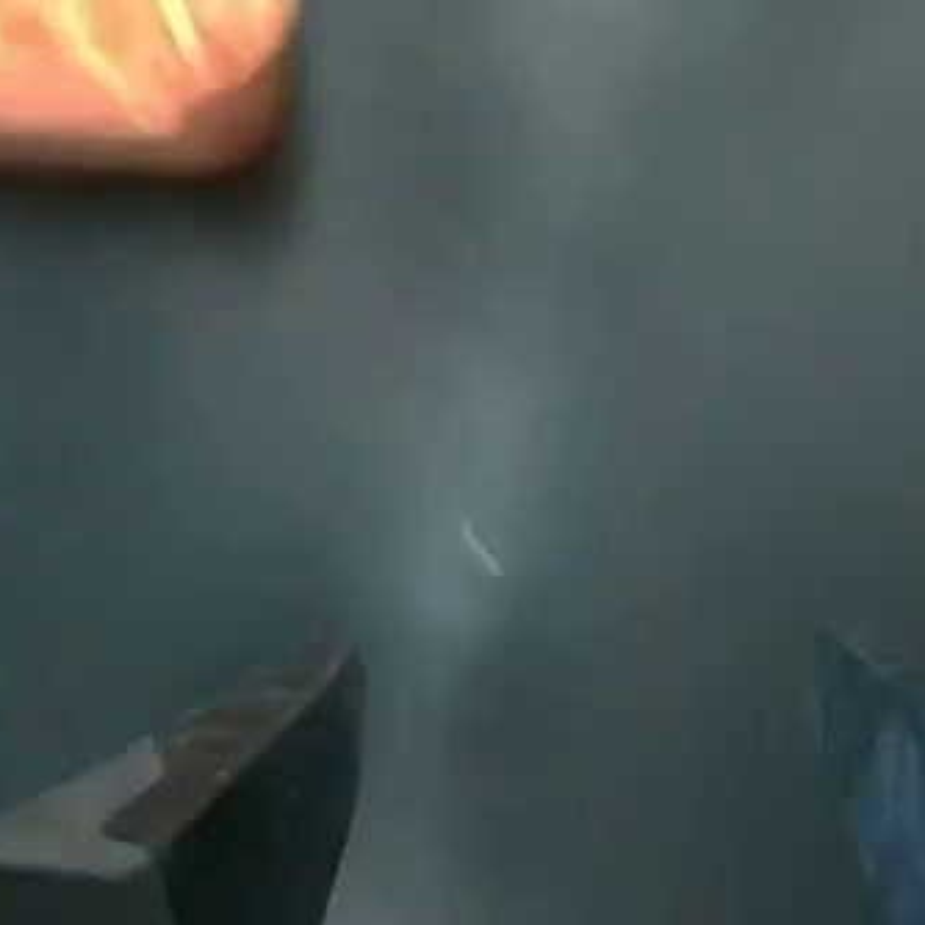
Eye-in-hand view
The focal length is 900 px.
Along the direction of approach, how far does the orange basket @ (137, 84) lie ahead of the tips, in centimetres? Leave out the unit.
13.9

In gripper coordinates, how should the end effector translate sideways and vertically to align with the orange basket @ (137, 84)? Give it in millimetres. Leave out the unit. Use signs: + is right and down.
(-101, -78)

